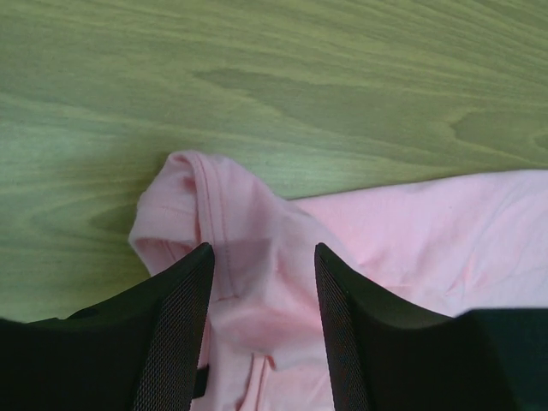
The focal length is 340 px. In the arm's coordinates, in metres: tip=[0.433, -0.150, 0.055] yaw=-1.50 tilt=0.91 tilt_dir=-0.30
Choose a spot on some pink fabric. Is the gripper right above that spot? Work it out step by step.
Pink fabric: pixel (457, 244)
Where the gripper would land: (243, 238)
Error right in the picture ≈ 0.175 m
Error up in the picture ≈ -0.018 m
Picture right, in the arm's axes = (cos(yaw), sin(yaw)) = (cos(-1.50), sin(-1.50)) = (0.071, -0.997)
Picture up, in the arm's axes = (-sin(yaw), cos(yaw)) = (0.997, 0.071)
Move = error right * picture right + error up * picture up = 0.175 * (0.071, -0.997) + (-0.018) * (0.997, 0.071) = (-0.006, -0.176) m
Goal = tip + move = (0.433, -0.150) + (-0.006, -0.176) = (0.427, -0.326) m
Distance to move = sqrt((-0.006)^2 + (-0.176)^2) = 0.176 m
Lined up (within 0.02 m)? 0.176 >= 0.02, so no
